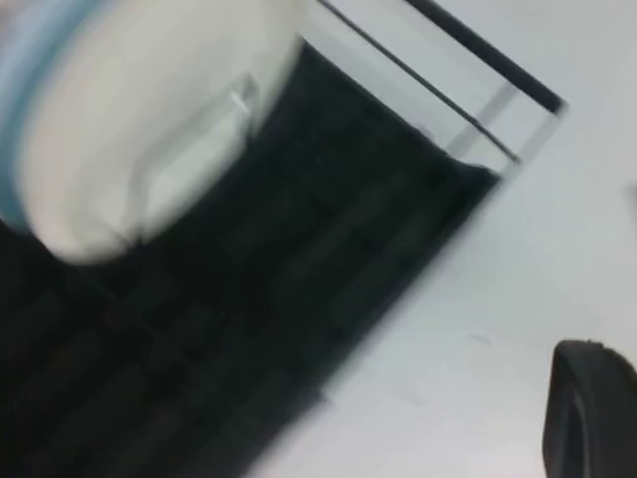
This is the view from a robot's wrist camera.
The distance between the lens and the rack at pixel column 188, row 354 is 40.2 cm.
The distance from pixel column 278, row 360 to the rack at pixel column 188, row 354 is 4.5 cm.
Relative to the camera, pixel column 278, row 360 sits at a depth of 41.2 cm.
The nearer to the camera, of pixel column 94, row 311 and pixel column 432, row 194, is pixel column 94, row 311.
